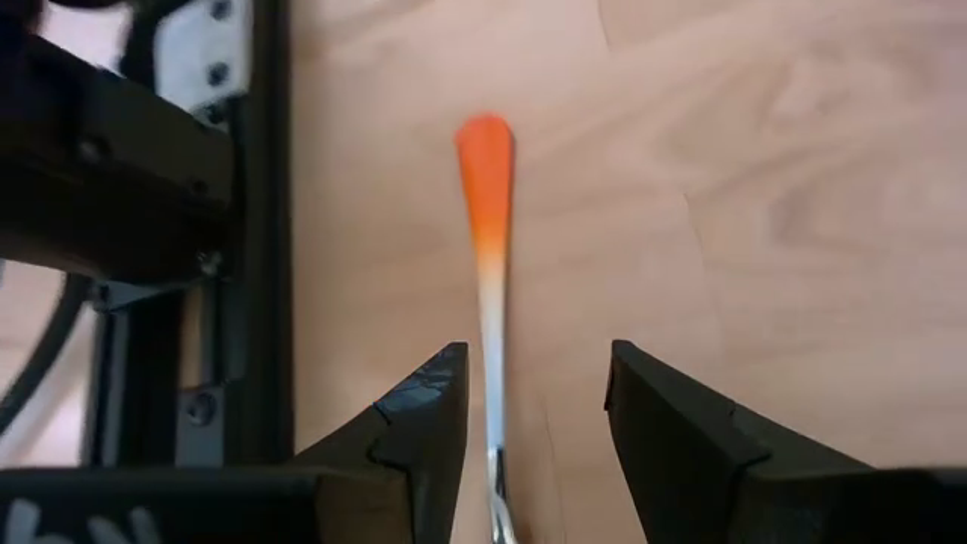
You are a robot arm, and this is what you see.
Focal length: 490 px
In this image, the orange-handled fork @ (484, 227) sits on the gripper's left.
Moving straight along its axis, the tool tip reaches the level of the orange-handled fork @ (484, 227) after 5.3 cm.
